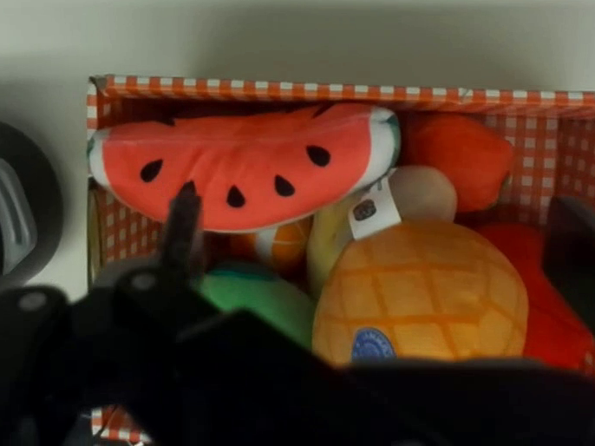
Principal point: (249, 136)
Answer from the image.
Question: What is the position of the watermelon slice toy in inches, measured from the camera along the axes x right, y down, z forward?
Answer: (0.5, 0.5, 10.8)

